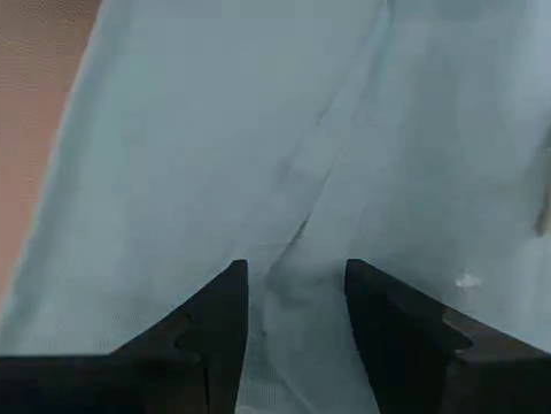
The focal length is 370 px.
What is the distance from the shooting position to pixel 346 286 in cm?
10.8

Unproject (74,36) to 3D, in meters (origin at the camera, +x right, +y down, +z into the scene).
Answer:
(-0.081, -0.068, 0.146)

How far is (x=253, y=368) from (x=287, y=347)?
0.039 feet

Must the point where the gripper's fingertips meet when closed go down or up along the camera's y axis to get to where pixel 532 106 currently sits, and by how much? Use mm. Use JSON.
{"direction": "up", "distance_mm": 53}

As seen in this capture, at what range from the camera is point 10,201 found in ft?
0.43

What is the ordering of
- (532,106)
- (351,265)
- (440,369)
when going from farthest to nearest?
(532,106) → (351,265) → (440,369)

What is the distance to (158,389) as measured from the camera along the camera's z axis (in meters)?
0.04

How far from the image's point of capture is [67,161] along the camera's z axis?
128mm

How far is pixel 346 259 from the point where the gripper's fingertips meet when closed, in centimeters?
2.0

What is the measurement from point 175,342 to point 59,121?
0.377 feet

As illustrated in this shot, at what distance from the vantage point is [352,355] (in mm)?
113

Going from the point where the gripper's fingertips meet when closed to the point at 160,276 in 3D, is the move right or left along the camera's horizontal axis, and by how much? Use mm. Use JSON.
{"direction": "left", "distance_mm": 44}

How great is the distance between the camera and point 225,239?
123 millimetres

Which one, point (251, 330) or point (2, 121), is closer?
point (251, 330)

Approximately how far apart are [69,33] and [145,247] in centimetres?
9.6

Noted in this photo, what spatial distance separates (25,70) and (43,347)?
105mm

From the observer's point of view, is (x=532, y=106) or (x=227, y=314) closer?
(x=227, y=314)

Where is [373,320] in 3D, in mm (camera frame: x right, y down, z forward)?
(22, 26, 86)

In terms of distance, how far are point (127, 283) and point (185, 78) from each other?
2.91 inches

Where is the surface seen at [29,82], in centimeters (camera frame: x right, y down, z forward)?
(-9.7, -4.9, 14.2)

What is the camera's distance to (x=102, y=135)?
12.9 centimetres

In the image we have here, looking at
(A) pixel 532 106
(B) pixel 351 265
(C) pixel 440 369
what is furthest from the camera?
(A) pixel 532 106

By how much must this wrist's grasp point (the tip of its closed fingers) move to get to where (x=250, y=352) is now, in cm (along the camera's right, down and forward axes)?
(-1.4, 2.5, 0.3)

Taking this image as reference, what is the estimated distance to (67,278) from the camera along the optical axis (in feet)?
0.39

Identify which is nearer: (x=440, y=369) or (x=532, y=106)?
(x=440, y=369)

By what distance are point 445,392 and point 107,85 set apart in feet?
0.45

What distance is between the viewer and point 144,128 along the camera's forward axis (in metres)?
0.13
